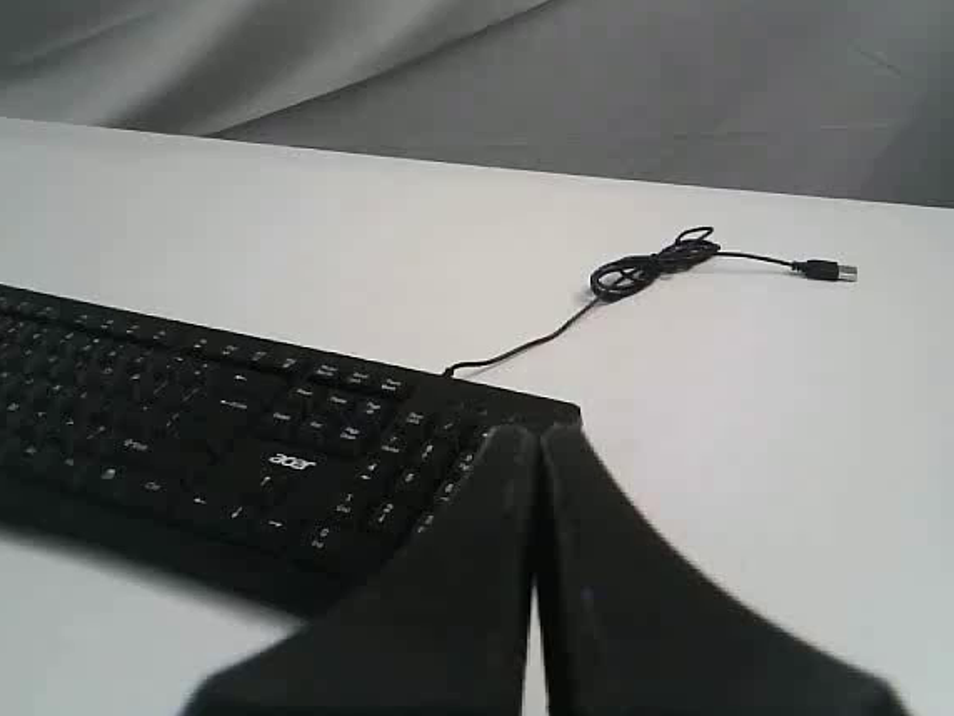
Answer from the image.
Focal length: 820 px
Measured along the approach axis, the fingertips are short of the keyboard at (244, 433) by 9.6 in.
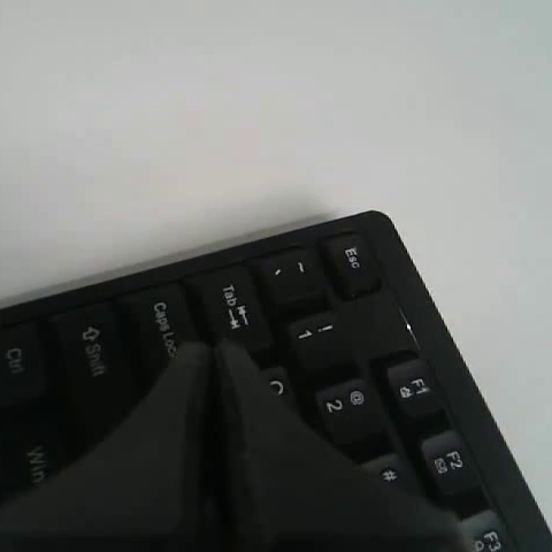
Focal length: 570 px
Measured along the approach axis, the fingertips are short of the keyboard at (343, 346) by 1.2 in.
